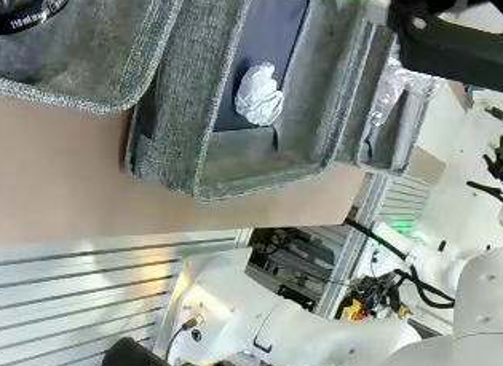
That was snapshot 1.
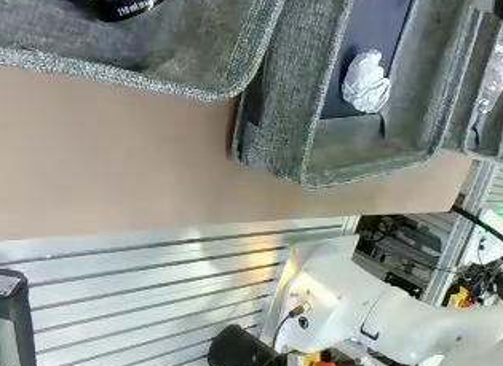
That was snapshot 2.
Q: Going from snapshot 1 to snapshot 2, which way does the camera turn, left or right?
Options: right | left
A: left
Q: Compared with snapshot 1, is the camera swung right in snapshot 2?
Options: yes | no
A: no
